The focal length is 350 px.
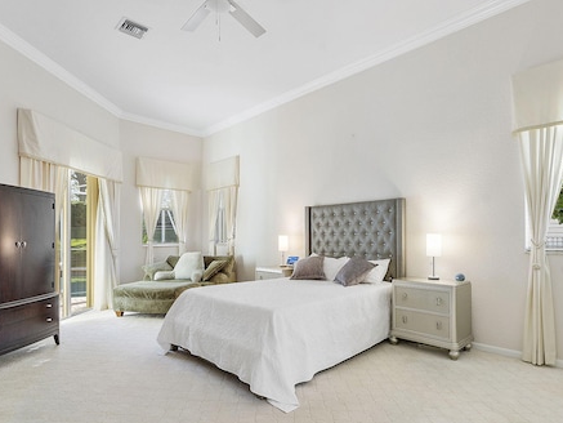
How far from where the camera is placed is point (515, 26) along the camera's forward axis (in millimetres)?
3209

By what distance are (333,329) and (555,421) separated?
1.65 meters

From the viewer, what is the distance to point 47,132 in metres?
4.69

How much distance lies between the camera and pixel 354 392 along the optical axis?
2520 millimetres

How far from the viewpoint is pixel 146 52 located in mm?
4414

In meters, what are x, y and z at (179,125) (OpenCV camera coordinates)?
(-1.96, -1.66, 7.17)

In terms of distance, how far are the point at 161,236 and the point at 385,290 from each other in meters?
4.80

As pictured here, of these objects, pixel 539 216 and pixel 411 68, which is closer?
pixel 539 216

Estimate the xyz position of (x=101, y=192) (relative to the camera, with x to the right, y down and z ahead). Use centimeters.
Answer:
(-290, -28, 598)

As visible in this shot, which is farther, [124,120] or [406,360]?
[124,120]

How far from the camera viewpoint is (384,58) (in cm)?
428

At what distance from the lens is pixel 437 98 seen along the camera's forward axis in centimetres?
376

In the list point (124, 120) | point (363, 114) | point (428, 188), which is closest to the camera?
point (428, 188)

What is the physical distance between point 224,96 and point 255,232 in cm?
229

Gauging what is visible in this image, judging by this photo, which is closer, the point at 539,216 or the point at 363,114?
the point at 539,216

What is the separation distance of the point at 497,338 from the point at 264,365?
238cm

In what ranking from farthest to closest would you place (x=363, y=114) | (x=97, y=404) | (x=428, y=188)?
(x=363, y=114), (x=428, y=188), (x=97, y=404)

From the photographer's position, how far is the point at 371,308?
338 cm

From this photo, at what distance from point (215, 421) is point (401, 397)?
1321mm

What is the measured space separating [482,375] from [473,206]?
164 cm

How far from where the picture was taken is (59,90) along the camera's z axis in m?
5.06

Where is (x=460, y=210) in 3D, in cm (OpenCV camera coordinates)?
(192, 0, 352)

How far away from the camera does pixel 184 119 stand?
6817mm
